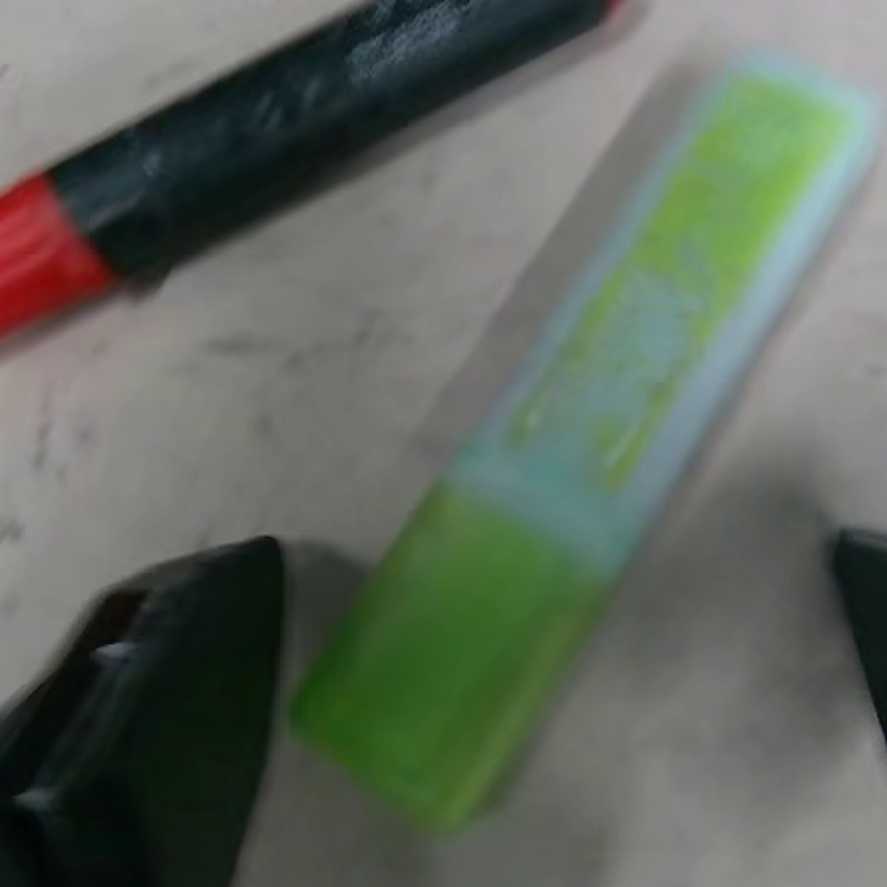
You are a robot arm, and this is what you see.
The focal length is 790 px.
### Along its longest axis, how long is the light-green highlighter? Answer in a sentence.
It measures roughly 10.8 centimetres.

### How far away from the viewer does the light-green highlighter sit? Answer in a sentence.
The light-green highlighter sits about 9.6 centimetres away.

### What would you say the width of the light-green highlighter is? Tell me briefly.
About 2.3 centimetres across.

